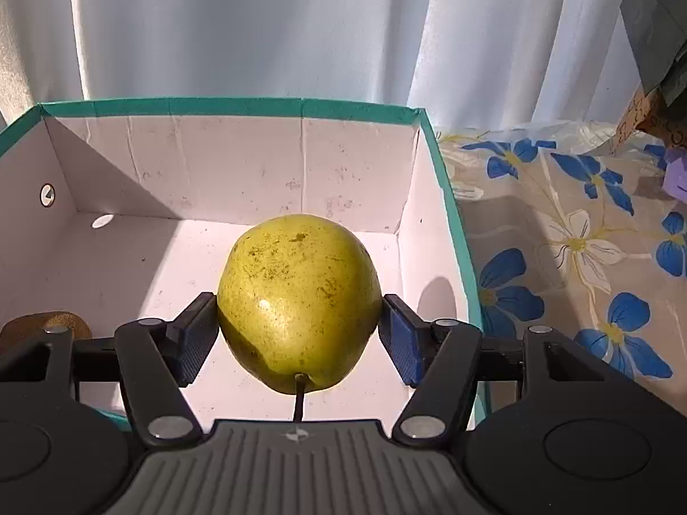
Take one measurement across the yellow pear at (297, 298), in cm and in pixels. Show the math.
Actual span ≈ 4.9 cm
Opposite edges: (256, 376), (337, 224)
Span in pixels = √((337 - 256)² + (376 - 224)²) = 172 px
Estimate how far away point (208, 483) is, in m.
0.044
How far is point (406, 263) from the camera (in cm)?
29.1
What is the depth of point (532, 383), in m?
0.063
